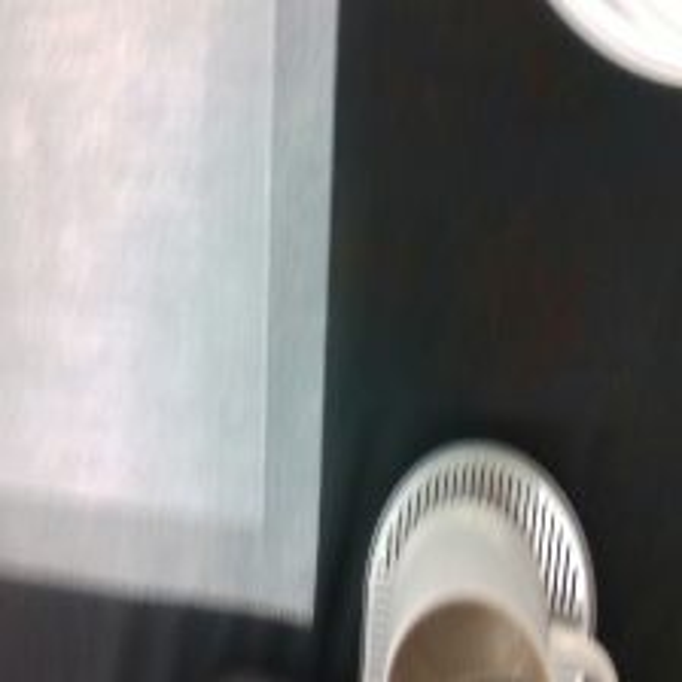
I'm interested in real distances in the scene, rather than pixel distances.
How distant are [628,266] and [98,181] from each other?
35.4cm

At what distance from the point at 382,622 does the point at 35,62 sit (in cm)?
34.7

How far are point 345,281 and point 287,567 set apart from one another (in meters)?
0.145

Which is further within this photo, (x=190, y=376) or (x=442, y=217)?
(x=190, y=376)

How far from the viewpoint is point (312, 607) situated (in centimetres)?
53.6

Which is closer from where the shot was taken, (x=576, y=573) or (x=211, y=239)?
(x=576, y=573)

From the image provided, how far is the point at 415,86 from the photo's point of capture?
477 mm

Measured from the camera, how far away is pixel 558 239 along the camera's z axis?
47.7cm

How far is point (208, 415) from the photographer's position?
0.532m

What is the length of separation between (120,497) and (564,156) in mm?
349

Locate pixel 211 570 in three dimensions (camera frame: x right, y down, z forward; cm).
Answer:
(-10.2, 11.1, 54.7)

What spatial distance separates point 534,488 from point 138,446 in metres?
0.279

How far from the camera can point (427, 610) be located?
1.322ft

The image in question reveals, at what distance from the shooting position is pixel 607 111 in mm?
461

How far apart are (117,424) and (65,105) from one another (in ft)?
0.502

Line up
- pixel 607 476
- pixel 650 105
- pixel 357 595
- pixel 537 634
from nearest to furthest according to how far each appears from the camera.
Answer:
pixel 537 634 → pixel 650 105 → pixel 607 476 → pixel 357 595

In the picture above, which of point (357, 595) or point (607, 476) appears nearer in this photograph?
point (607, 476)

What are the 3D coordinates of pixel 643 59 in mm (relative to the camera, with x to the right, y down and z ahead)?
(172, -111, 445)

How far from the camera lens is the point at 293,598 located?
0.538 meters

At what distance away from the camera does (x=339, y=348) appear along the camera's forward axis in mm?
509

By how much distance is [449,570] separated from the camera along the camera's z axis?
42.5cm

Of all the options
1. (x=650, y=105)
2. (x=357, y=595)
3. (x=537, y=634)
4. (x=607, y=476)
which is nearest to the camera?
(x=537, y=634)

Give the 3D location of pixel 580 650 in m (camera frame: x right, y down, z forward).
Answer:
(0.139, 0.125, 0.460)
